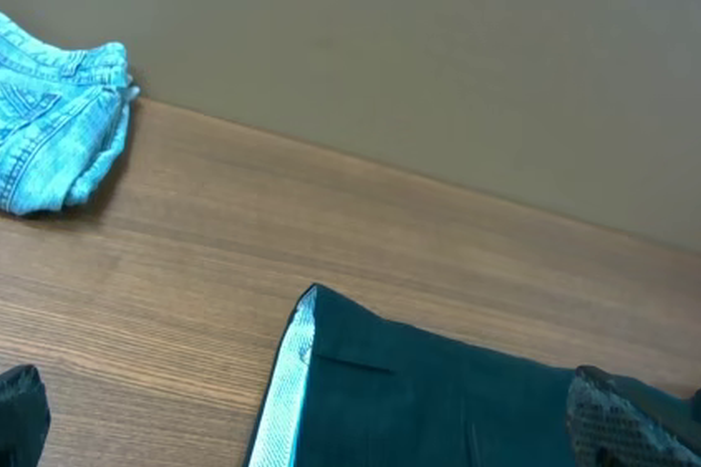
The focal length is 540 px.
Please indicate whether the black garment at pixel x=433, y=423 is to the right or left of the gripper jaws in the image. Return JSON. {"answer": "right"}
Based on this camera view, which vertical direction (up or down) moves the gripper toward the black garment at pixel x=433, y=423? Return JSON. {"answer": "down"}
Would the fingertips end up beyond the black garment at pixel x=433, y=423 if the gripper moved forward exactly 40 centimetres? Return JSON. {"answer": true}
